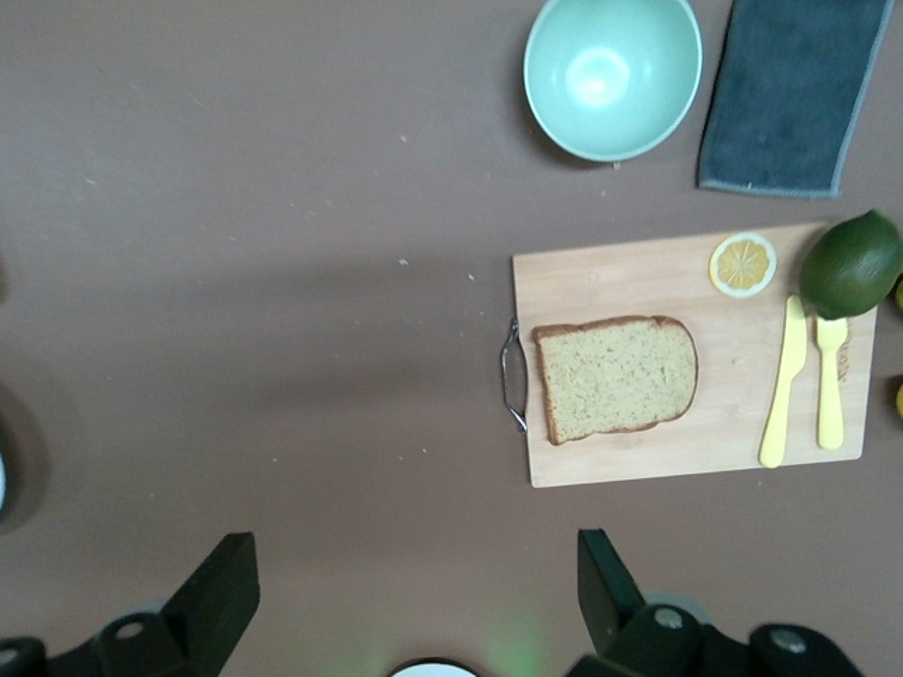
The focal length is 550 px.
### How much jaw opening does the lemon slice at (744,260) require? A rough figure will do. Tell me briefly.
58 mm

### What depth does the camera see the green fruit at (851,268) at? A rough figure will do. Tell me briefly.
Estimated at 428 mm.

